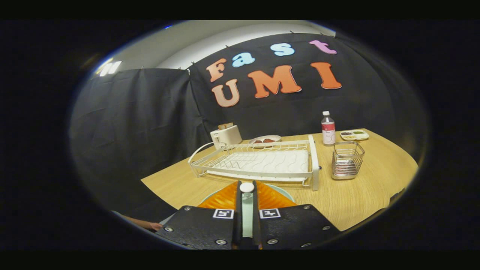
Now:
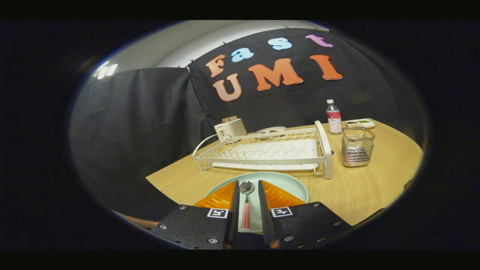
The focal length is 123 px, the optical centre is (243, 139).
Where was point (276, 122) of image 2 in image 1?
[272, 129]
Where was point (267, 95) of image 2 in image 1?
[265, 102]
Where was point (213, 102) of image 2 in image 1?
[211, 107]
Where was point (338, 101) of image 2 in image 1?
[335, 111]
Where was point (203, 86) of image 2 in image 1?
[202, 90]
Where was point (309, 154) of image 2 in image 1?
[299, 167]
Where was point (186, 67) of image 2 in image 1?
[187, 69]
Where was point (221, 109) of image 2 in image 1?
[218, 114]
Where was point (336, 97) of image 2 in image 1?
[332, 107]
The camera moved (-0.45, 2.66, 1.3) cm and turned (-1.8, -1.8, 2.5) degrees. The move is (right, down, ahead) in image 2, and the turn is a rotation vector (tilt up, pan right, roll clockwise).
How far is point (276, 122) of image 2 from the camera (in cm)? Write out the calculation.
Match in image 1: (272, 129)
Lens distortion: small
Corrected for the turn = (272, 129) rotated by (1.8, 1.8, -2.5) degrees = (276, 124)
Parallax in y = 124 − 122 = 2 px, too small to triangulate
Depth by eye ≈ 86.2 cm
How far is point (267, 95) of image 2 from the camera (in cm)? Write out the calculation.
Match in image 1: (265, 102)
Lens distortion: too large to triangulate
Depth by eye ≈ 80.9 cm
